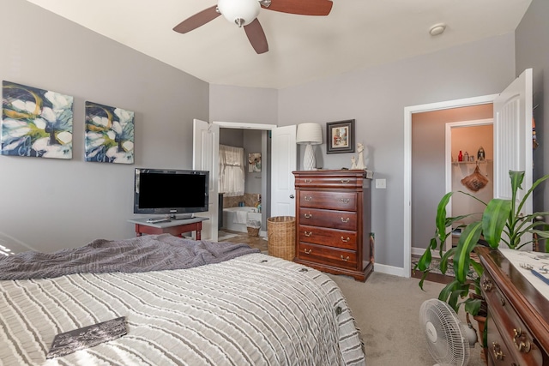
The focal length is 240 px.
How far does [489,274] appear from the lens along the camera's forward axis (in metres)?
1.12

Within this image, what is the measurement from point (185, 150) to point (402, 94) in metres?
3.05

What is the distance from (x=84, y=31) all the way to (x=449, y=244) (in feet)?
18.1

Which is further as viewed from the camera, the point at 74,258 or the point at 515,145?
the point at 515,145

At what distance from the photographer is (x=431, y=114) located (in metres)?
3.91

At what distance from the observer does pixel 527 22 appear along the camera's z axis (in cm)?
216

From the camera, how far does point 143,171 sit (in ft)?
8.99

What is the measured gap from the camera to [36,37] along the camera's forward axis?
2.21m

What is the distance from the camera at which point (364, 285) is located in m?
2.74

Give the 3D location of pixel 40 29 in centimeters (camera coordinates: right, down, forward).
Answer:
(-214, -140, 223)

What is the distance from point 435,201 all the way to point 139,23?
14.9 ft

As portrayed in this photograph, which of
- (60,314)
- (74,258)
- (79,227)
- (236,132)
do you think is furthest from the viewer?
(236,132)

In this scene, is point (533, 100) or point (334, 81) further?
point (334, 81)

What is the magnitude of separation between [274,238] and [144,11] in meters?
2.84

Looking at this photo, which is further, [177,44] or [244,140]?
[244,140]

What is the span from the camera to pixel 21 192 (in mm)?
2131

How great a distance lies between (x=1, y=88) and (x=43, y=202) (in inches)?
39.7

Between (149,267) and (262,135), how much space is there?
4.07 metres

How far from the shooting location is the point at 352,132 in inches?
133

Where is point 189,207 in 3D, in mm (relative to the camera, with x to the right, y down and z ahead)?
(-1063, 310, 3033)

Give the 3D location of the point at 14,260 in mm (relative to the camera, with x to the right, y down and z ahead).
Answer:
(-1418, 421, 1327)

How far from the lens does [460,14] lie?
88.7 inches

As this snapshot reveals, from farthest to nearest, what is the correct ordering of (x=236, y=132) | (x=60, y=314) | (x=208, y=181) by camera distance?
(x=236, y=132), (x=208, y=181), (x=60, y=314)
